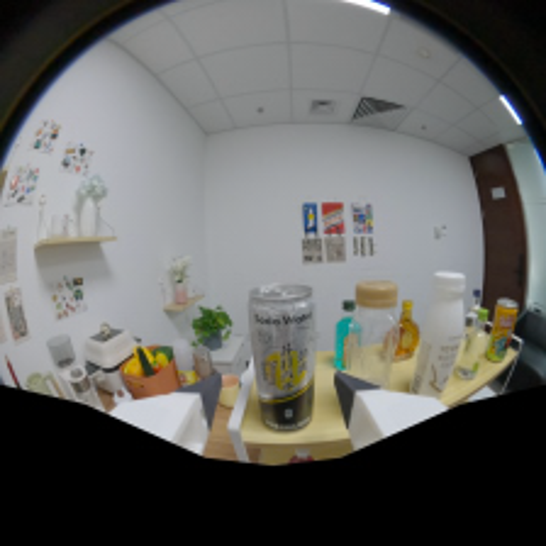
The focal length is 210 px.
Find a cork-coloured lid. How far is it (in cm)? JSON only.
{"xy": [376, 293], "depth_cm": 15.5}
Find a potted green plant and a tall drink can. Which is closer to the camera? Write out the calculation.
Potted green plant: pixel (210, 327), depth ≈ 132.5 cm
Tall drink can: pixel (281, 357), depth ≈ 15.3 cm
Depths: 15.3 < 132.5
Closer: tall drink can
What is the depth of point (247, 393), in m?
0.209
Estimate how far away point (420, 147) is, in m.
1.685
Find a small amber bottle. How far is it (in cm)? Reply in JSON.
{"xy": [408, 330], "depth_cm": 26.7}
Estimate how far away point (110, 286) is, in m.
0.779
